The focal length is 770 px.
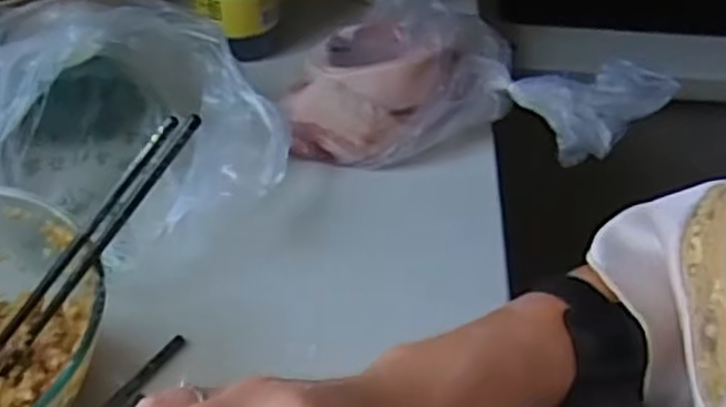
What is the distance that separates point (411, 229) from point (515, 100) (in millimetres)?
152

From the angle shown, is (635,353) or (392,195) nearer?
(635,353)

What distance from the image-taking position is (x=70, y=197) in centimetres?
59.7

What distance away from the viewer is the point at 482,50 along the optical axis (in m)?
0.702

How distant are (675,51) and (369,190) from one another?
0.529m

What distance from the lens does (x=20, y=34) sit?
23.16 inches

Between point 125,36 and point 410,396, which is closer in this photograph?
point 410,396

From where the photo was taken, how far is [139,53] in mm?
610

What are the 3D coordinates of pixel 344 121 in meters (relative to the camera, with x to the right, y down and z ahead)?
(-0.018, -0.067, 0.637)

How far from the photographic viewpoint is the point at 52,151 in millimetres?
581

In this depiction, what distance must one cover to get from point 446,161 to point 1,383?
389mm

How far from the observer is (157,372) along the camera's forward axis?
0.496 meters

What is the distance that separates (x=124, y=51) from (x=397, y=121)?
229mm

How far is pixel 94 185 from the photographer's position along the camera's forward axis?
2.000 ft

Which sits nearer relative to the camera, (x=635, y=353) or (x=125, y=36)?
(x=635, y=353)

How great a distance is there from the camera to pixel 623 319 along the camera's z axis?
39.0 centimetres

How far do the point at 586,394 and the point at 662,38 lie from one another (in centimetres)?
71.4

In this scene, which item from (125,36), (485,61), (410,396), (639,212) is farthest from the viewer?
(485,61)

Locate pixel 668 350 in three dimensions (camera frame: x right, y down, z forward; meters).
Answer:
(0.148, 0.073, 0.401)

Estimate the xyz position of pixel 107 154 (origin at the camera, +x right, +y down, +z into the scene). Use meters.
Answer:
(-0.212, -0.040, 0.618)

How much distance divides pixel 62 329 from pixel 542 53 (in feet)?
2.227

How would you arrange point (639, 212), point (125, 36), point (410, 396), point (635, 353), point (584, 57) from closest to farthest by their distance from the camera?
1. point (410, 396)
2. point (635, 353)
3. point (639, 212)
4. point (125, 36)
5. point (584, 57)

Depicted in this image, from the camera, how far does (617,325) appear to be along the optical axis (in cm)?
38.7
